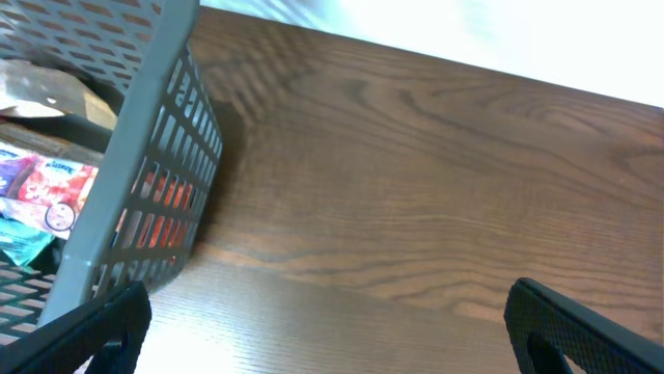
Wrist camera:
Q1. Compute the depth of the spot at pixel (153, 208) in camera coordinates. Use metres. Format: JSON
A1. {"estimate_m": 0.253}

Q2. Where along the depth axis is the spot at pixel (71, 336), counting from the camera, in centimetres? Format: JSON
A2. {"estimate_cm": 6.4}

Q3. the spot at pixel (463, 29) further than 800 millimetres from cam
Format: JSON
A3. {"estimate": false}

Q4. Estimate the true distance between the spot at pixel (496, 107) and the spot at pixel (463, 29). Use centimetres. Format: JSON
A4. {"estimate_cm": 12.2}

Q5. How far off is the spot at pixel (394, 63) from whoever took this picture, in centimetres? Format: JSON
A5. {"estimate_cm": 49.0}

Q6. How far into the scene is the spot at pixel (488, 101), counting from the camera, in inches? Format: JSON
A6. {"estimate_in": 19.0}

